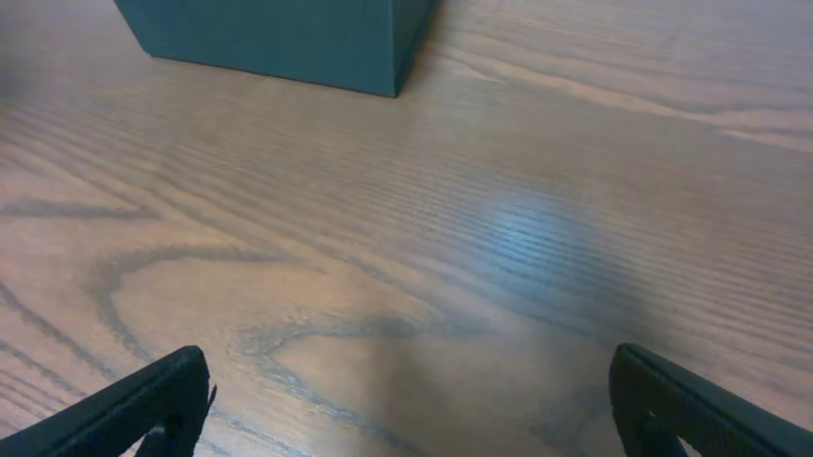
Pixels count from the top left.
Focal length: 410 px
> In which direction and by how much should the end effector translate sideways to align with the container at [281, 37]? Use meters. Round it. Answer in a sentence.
The left/right displacement of the container at [281, 37] relative to the tool tip is 0.08 m to the left.
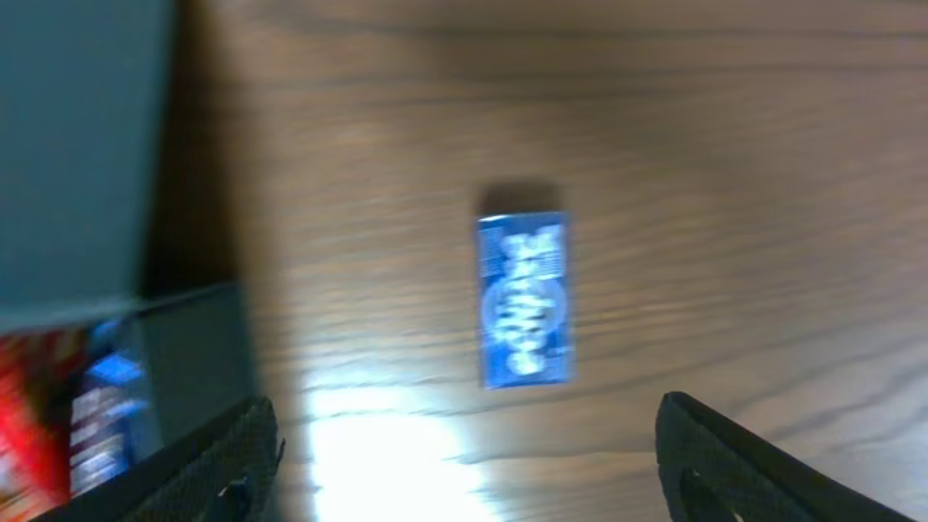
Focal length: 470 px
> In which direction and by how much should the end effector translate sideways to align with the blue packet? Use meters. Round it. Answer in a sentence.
The left/right displacement of the blue packet relative to the tool tip is 0.03 m to the right.
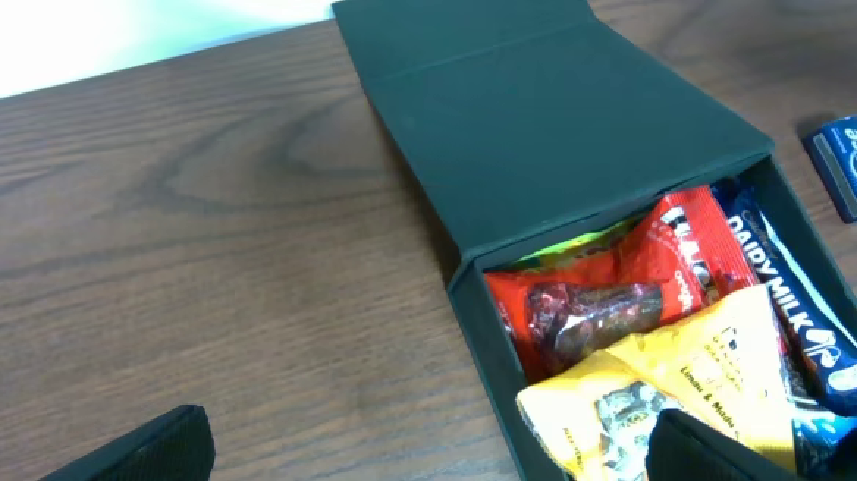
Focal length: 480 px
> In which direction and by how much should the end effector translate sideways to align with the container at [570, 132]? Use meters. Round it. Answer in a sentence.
The left/right displacement of the container at [570, 132] relative to the tool tip is 0.09 m to the right.
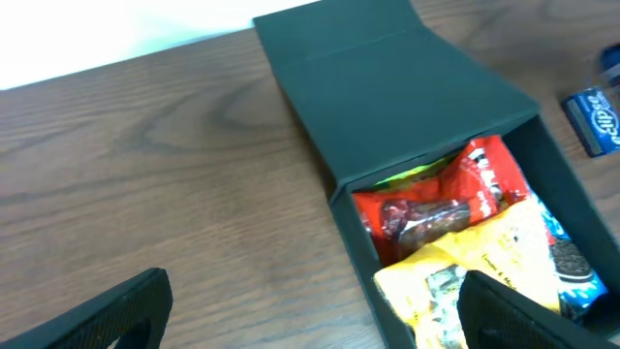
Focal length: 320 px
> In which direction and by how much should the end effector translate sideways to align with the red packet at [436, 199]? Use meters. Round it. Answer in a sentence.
The left/right displacement of the red packet at [436, 199] relative to the tool tip is 0.11 m to the right.
